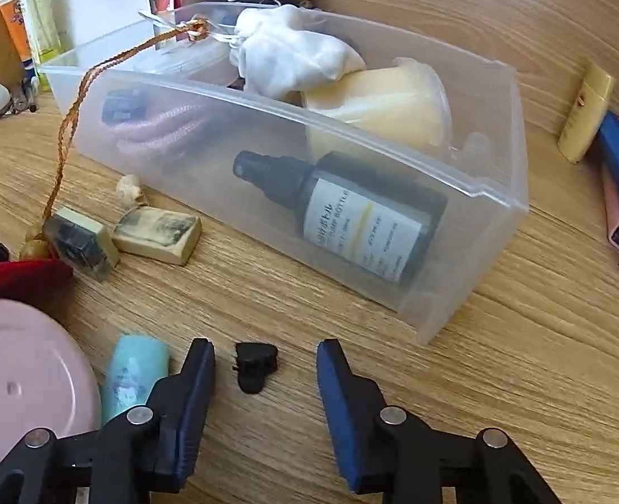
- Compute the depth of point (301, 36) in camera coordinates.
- 13.3 cm.
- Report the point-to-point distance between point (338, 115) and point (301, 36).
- 4.0 cm.
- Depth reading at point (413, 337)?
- 13.8 cm.
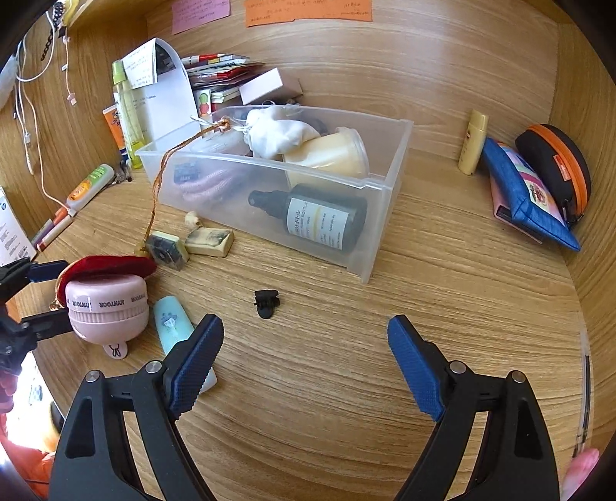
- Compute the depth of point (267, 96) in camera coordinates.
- 28.9 cm.
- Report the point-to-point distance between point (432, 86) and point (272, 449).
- 43.9 cm.
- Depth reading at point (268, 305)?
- 14.8 cm.
